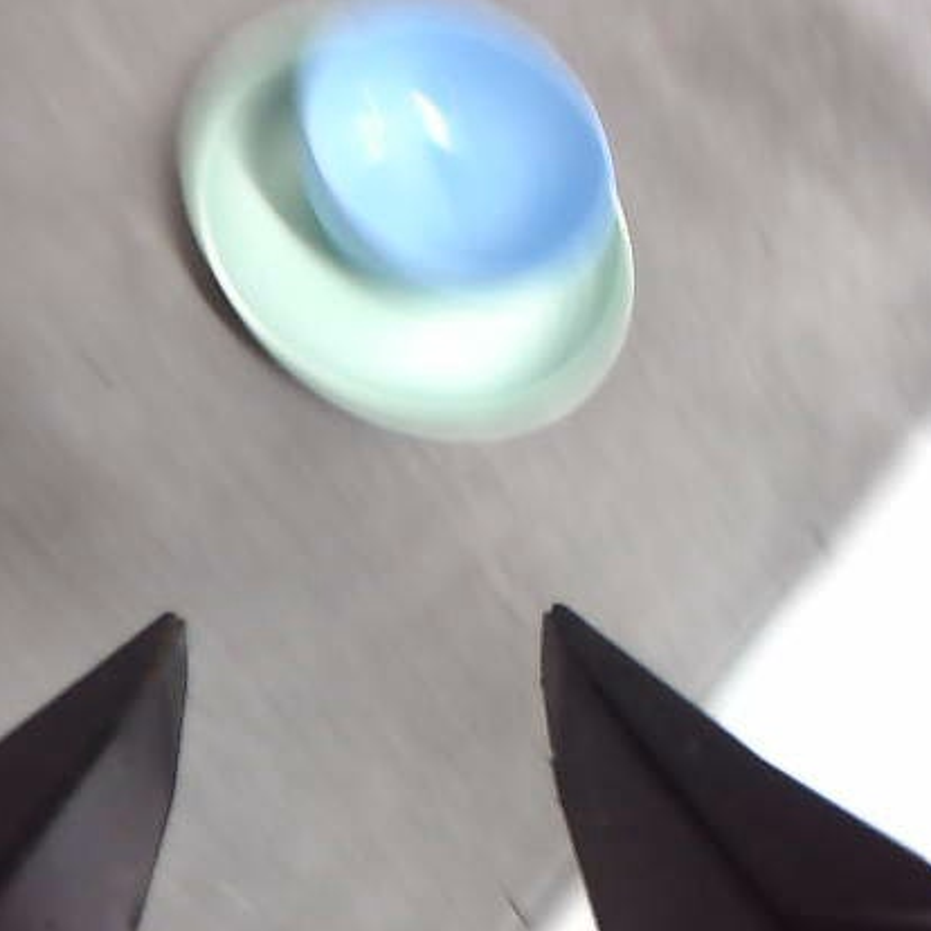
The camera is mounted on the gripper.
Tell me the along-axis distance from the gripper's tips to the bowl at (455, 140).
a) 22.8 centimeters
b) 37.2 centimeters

b

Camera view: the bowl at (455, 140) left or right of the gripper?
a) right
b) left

a

